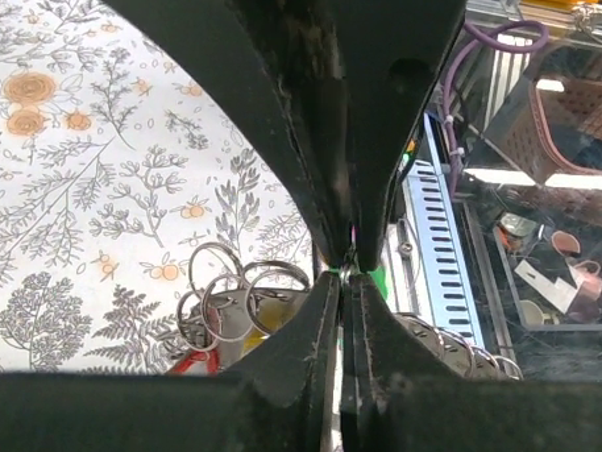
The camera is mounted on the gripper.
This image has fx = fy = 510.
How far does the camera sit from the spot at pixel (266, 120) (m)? 0.099 metres
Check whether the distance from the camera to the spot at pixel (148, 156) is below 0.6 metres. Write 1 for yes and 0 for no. 1
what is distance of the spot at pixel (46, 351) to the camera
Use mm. 346 millimetres
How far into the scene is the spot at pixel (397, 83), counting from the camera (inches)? 3.3 inches
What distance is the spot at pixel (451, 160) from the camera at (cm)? 50.6 centimetres
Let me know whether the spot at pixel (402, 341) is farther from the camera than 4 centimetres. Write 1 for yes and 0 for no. 1
